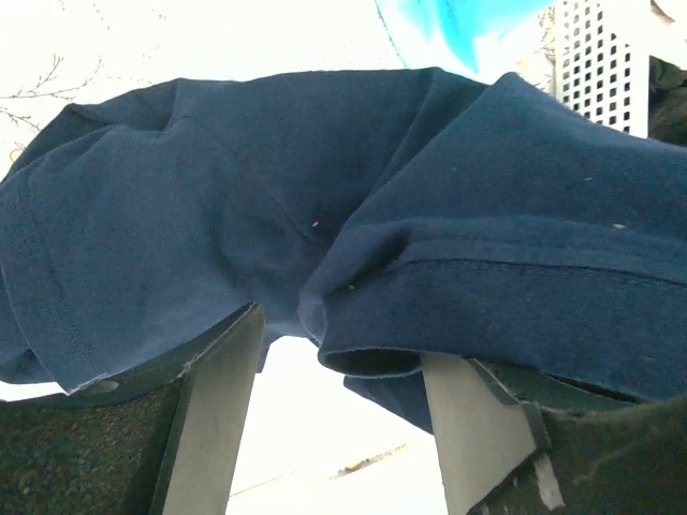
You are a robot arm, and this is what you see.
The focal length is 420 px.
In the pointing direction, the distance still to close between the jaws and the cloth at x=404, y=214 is 1.5 centimetres.
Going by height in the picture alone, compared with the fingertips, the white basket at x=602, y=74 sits higher.
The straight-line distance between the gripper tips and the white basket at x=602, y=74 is 31.9 centimetres.
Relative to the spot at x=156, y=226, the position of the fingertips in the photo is lower.
